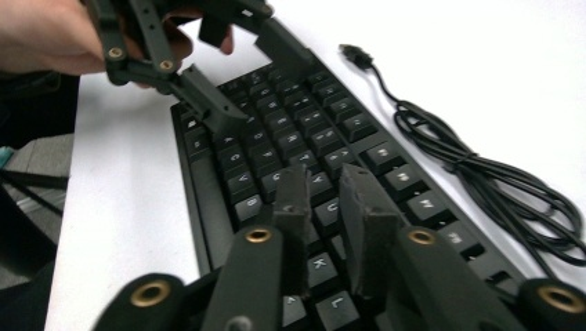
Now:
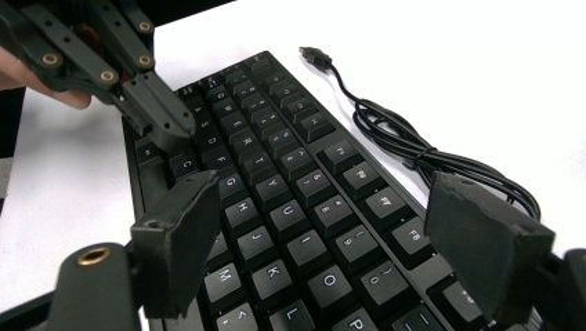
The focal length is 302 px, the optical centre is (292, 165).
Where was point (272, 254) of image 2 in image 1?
[318, 247]
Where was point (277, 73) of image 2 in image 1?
[319, 72]
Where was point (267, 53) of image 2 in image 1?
[309, 50]
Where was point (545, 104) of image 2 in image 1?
out of view
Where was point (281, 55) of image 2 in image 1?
[323, 54]
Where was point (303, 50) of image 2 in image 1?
[343, 47]
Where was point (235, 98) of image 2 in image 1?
[279, 95]
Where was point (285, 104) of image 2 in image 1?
[328, 103]
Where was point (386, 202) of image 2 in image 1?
[427, 204]
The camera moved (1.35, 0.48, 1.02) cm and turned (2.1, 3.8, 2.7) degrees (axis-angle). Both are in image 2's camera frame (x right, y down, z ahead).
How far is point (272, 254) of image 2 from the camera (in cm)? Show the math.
Same point in image 1: (318, 247)
Lens distortion: small
With the camera's turn undone = (318, 247) rotated by (-2.1, -3.8, -2.7) degrees = (302, 258)
Disparity in x = 302 - 272 = 30 px
Pixels from centre = 302 - 292 = 10 px
Depth = (focal length × move right - pixels from centre × move ahead) / disparity = (302 × 1.35 - 10 × 1.02) / 30 = (407.7 - 10.2) / 30 = 397.5 / 30 = 13.2 cm
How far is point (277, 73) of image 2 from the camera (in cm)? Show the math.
Same point in image 1: (319, 72)
Lens distortion: small
With the camera's turn undone = (319, 72) rotated by (-2.1, -3.8, -2.7) degrees = (295, 84)
Disparity in x = 295 - 277 = 18 px
Pixels from centre = 295 - 292 = 3 px
Depth = (focal length × move right - pixels from centre × move ahead) / disparity = (302 × 1.35 - 3 × 1.02) / 18 = (407.7 - 3.06) / 18 = 404.64 / 18 = 22.5 cm
